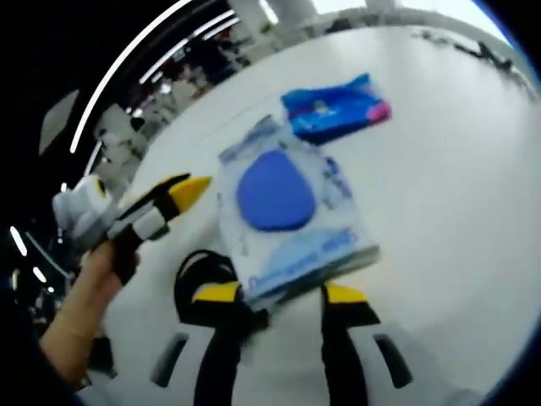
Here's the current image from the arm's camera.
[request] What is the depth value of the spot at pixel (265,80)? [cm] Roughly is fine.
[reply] 42 centimeters
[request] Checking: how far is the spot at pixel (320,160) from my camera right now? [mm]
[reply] 176 millimeters
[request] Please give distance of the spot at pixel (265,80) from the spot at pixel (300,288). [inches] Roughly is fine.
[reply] 21 inches
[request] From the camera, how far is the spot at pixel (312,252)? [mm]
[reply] 127 millimeters
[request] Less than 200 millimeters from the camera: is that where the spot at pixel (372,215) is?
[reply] yes
